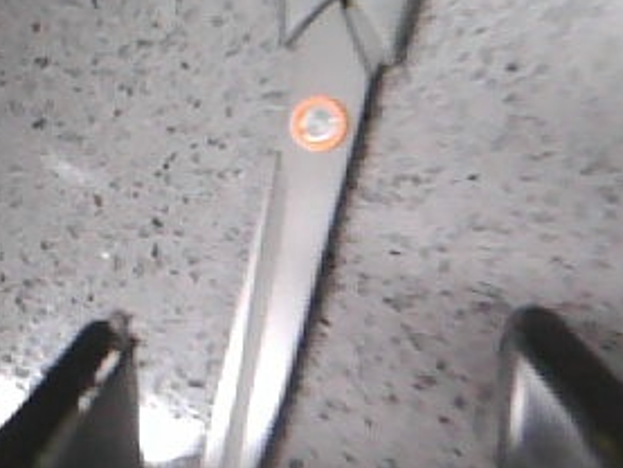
Give me the range from the camera to the surface at (403, 93).
Its depth is about 21.6 centimetres.

What is the Euclidean distance between the surface at (64, 304) and the surface at (403, 93)?
7.7 centimetres or so.

how far away is the surface at (482, 46) from the camera in this shot
Maybe 21.6 centimetres.

What distance separates the surface at (163, 435) from the surface at (482, 46)?
About 9.6 centimetres.

What's the depth of the surface at (320, 127) in this frame?
Maybe 20.7 centimetres.

Camera distance of the surface at (441, 462)?
20.9 centimetres from the camera.

